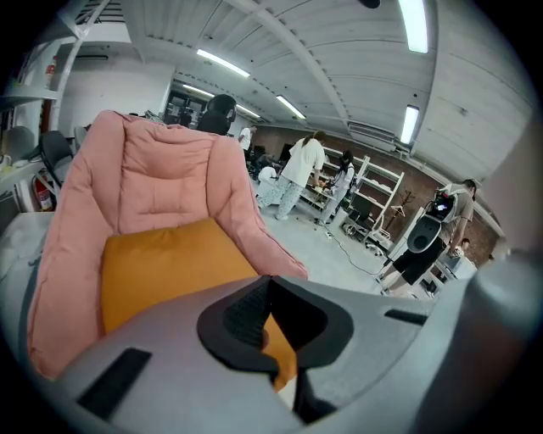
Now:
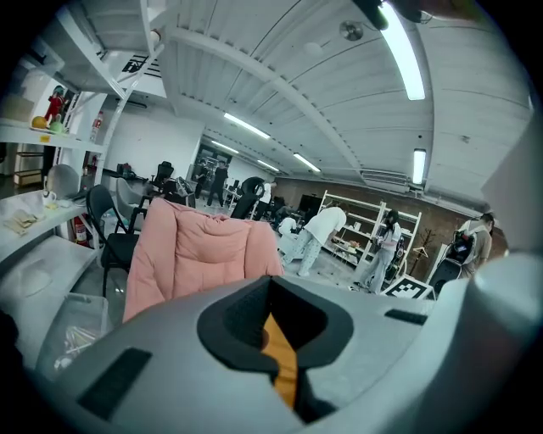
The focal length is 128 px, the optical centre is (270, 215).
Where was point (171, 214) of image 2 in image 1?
[119, 122]
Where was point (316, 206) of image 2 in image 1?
hidden
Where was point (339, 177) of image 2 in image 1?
[325, 128]
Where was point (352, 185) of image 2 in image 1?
[337, 137]
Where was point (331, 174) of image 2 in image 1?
[316, 123]
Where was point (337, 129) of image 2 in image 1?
[327, 71]
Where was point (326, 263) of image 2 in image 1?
[304, 211]
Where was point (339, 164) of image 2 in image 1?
[326, 113]
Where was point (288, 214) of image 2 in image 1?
[269, 162]
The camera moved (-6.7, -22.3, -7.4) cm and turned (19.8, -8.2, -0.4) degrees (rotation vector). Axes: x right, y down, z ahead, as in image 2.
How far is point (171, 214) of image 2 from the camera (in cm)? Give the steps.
In image 1: (119, 122)
Lens distortion: too large to triangulate
Depth ≈ 47.8 cm
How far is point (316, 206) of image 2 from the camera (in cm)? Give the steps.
In image 1: hidden, so can't triangulate
Depth ≈ 465.2 cm
